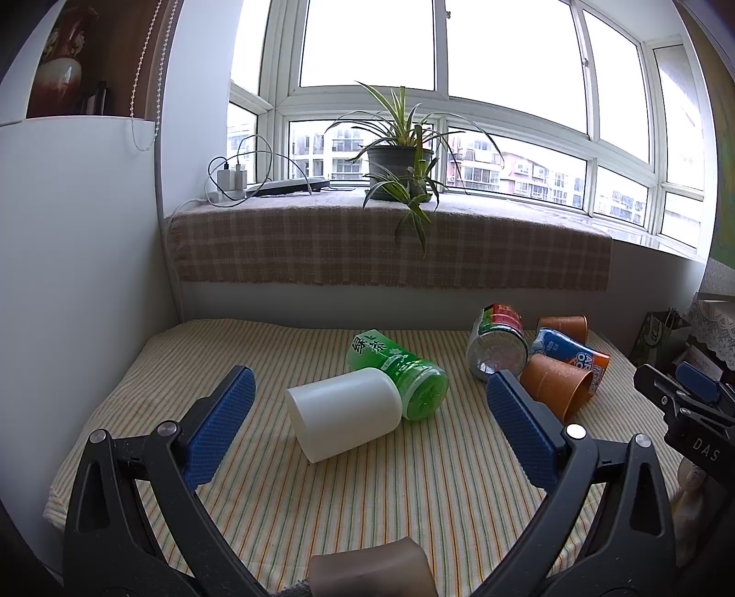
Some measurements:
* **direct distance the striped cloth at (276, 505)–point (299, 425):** 7.9 cm
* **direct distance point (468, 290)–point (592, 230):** 32.4 cm
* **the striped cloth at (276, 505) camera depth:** 17.6 cm
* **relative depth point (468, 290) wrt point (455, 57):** -41.0 cm
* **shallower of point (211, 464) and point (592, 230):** point (211, 464)
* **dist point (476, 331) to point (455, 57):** 123.6 cm
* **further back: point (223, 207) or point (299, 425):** point (223, 207)
